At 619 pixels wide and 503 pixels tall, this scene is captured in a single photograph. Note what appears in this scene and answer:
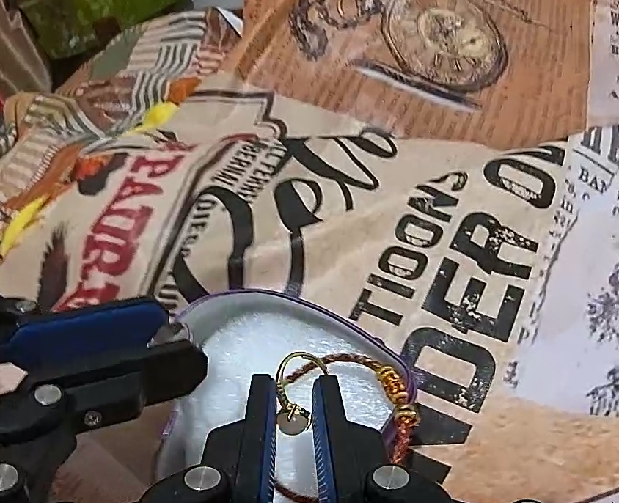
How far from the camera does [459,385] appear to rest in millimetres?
174

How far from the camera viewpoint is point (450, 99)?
1.265 ft

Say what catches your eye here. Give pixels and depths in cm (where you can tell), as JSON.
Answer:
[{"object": "red-and-gold braided cord bracelet", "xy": [397, 396]}, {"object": "small round charm", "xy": [298, 422], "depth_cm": 15.3}]

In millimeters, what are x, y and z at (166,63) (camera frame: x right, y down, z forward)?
(-287, -388, 837)

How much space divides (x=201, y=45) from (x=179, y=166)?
0.677 meters

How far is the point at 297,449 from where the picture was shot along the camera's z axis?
5.74 inches

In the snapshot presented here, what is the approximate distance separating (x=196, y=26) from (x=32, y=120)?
388mm

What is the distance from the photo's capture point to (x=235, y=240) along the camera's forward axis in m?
0.234

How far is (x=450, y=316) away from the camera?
0.627 ft

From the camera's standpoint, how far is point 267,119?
0.404 m

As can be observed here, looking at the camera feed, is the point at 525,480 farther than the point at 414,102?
No

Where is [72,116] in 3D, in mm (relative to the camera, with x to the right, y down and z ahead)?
(-461, -274, 779)

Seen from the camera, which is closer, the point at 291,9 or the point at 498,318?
the point at 498,318

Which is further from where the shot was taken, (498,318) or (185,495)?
(498,318)

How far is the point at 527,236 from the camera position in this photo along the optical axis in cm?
20.7

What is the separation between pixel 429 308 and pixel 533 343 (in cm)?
4.9

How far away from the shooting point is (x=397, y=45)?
0.398 meters

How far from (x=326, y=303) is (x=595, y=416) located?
0.129m
